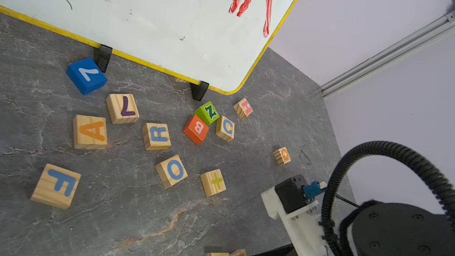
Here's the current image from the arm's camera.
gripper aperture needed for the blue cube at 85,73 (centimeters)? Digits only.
3.1
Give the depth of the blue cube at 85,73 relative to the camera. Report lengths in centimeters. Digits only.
27.7
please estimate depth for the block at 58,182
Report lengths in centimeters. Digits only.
22.3
